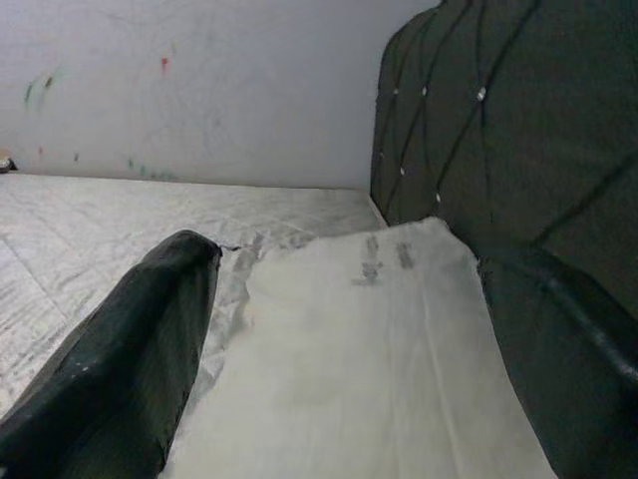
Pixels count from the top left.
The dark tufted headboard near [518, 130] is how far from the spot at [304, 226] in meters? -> 0.665 m
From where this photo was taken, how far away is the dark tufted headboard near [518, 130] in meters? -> 0.459 m
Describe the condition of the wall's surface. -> The wall is marked with small red and green smudges.
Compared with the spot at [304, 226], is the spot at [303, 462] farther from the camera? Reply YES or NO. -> NO
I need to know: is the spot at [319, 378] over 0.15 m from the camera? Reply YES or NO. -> YES
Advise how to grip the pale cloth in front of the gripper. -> Pinch a fold of it gently between the fingers and lift slowly so it doesn't snag or tear.
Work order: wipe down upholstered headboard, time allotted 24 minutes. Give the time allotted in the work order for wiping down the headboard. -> 24 minutes
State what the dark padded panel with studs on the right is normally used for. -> Backing the head of a bed
